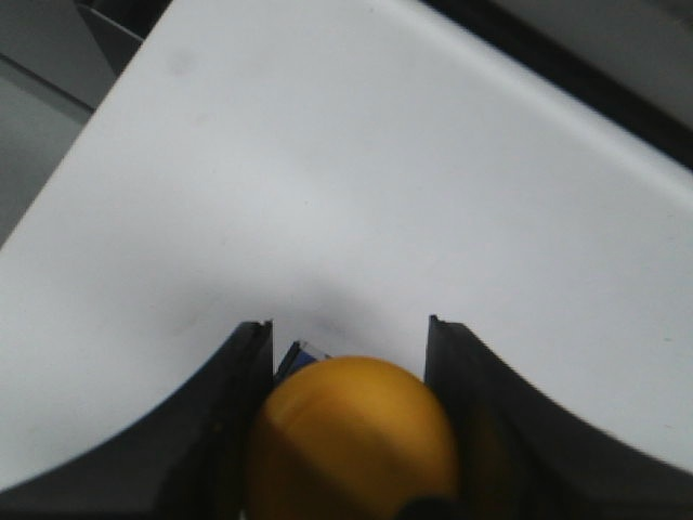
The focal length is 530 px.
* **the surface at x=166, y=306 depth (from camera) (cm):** 19.3
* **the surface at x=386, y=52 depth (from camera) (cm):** 22.1
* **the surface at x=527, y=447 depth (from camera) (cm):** 7.4
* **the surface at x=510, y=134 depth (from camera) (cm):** 22.4
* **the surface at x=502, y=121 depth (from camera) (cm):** 22.4
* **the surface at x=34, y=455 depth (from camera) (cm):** 17.9
